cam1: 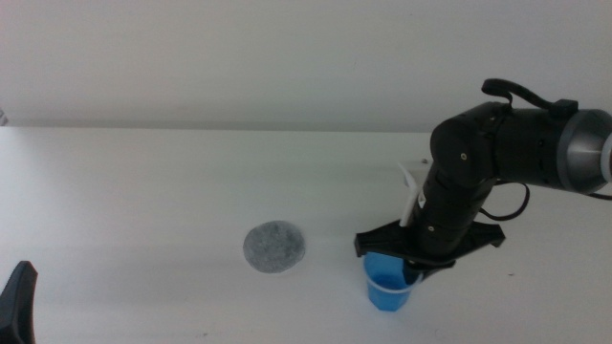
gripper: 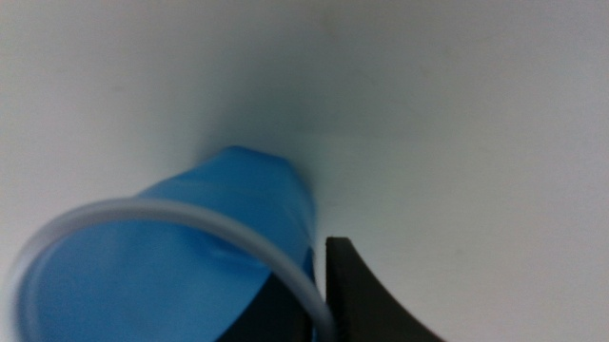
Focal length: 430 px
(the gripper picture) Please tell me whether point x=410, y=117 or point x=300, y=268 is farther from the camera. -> Point x=410, y=117
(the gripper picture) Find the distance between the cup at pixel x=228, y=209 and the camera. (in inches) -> ~6.0 inches
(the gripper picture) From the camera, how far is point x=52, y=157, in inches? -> ~6.2 inches
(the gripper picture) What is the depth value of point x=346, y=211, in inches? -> ~6.3 inches
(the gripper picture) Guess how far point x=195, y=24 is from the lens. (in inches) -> ~5.5 inches
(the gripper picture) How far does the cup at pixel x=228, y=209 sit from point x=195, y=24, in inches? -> ~2.5 inches
